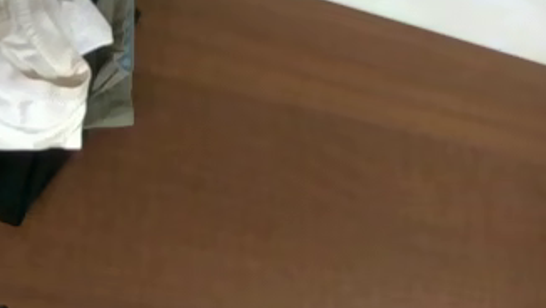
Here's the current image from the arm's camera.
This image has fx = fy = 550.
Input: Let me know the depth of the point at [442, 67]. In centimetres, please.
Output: 69.8 centimetres.
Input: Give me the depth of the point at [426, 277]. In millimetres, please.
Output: 598 millimetres.
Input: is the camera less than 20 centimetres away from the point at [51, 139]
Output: No.
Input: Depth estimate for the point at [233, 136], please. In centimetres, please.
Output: 58.5 centimetres.
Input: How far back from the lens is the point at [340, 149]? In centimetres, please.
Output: 61.8 centimetres.
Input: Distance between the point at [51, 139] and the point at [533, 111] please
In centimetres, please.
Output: 59.8 centimetres.
